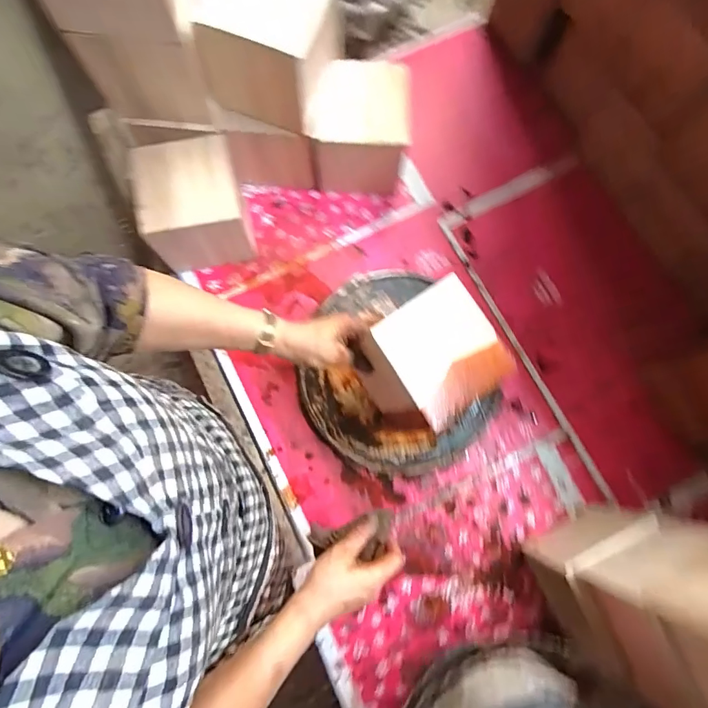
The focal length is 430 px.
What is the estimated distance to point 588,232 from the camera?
66.6 centimetres

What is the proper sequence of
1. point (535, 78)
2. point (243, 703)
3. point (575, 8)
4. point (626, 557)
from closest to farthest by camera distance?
point (243, 703)
point (626, 557)
point (575, 8)
point (535, 78)

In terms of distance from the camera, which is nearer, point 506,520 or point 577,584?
point 577,584

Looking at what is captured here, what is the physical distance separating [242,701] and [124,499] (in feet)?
0.891

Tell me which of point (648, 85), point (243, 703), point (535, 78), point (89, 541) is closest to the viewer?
point (89, 541)

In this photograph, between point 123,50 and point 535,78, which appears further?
point 535,78

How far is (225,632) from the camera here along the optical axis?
1.384 ft

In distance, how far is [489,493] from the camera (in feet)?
2.049

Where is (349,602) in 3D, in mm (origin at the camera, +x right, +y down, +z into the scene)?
(-4, 251, 440)

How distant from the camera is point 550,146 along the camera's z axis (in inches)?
30.92

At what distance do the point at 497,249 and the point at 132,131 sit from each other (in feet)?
1.828

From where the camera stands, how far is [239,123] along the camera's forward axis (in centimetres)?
58.1

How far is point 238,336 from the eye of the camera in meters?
0.461

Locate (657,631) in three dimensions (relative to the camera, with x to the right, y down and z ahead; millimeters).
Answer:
(275, 251, 393)

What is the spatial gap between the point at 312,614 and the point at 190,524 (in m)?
0.224

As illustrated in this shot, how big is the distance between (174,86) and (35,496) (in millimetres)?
505

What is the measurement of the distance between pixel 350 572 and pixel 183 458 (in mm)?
247

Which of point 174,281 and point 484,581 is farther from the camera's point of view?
point 484,581

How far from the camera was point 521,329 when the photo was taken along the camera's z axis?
688 millimetres

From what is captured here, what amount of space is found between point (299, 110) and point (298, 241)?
191mm

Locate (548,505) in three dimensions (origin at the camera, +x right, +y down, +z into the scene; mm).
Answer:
(277, 216, 621)

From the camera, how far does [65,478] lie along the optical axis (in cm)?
19.5

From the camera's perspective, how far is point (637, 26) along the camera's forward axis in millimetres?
559
